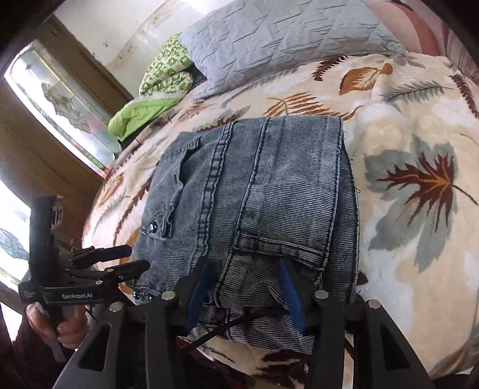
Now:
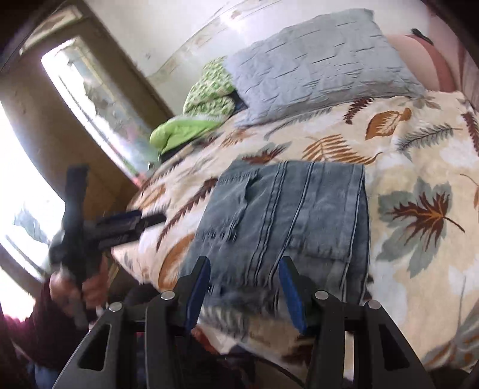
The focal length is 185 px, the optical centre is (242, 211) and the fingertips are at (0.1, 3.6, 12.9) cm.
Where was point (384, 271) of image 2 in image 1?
[381, 265]
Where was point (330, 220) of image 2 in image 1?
[298, 196]
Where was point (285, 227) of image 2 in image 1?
[232, 213]
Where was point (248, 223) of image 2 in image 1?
[184, 209]
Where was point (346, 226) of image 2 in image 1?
[322, 202]
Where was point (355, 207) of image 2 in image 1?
[335, 173]
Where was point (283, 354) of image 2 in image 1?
[251, 372]
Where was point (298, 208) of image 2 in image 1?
[250, 183]
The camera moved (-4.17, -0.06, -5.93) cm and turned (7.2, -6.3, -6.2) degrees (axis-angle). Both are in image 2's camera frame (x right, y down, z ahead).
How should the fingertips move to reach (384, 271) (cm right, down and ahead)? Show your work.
In image 1: (381, 265)
Lens distortion: noticeable, but triangulation still works here
Corrected for the turn = (381, 265) rotated by (-7.2, 6.3, 6.2) degrees = (416, 317)
Disparity in y = 317 - 271 = 46 px
Pixels from centre = 317 - 211 = 106 px
Depth = (focal length · move down - pixels from centre · move ahead) / disparity = (185 · (-0.06) - 106 · (-5.93)) / 46 = (-11.1 - (-628.58)) / 46 = 617.48 / 46 = 13.4 cm
Right of the camera ≈ 13.8 cm
Down from the camera ≈ 5.9 cm
From the fingertips = (right, down, depth) - fingertips = (13.8, 5.9, 13.4) - (0.1, 3.6, 12.9) = (13.7, 2.3, 0.5) cm
Would closing now pinch that exact spot? no
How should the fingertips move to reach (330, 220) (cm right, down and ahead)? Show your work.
In image 1: (298, 196)
Lens distortion: too large to triangulate
Depth ≈ 18.2 cm
Right of the camera ≈ 9.4 cm
Down from the camera ≈ 1.0 cm
From the fingertips = (right, down, depth) - fingertips = (9.4, 1.0, 18.2) - (0.1, 3.6, 12.9) = (9.3, -2.6, 5.3) cm
Would closing now pinch that exact spot? no
